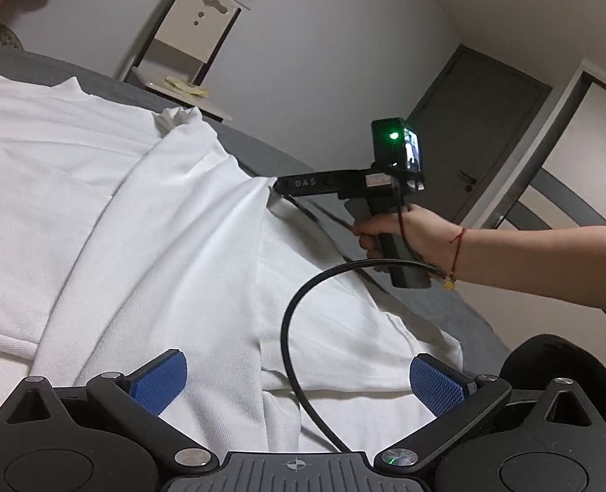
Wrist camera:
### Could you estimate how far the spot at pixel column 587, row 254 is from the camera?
0.27m.

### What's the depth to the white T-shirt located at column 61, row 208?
0.16m.

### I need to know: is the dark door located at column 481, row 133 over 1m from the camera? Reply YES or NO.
YES.

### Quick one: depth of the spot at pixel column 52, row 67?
0.35m.

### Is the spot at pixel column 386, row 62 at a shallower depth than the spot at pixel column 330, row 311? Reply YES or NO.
NO.

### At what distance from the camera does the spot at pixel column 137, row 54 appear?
1.35m.

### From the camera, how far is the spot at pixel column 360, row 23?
1.94m.

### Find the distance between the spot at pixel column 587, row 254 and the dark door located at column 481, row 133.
2.60m.

